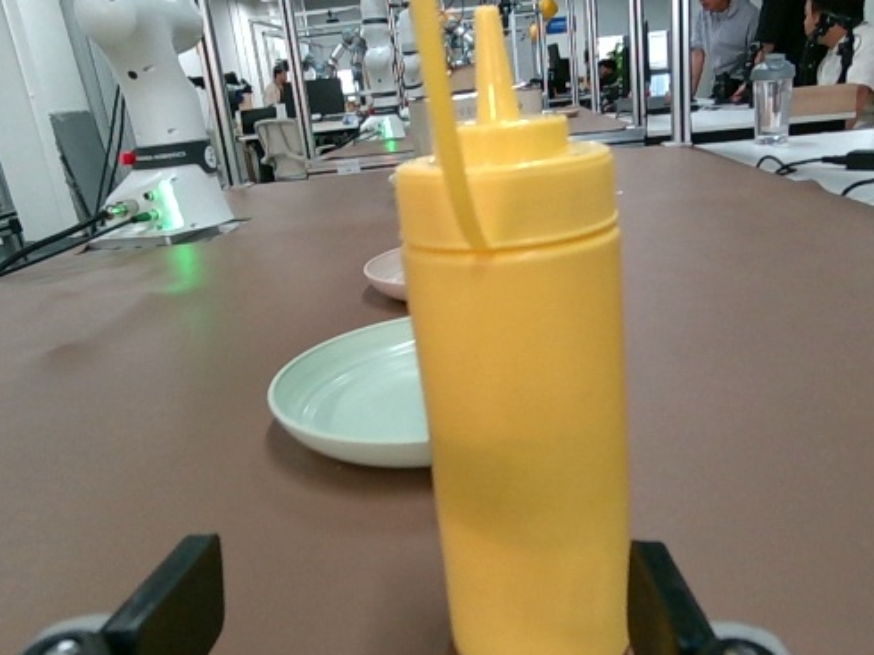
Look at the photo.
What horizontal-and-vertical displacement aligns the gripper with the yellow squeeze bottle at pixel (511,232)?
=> 1.9 cm to the right, then 7.6 cm up.
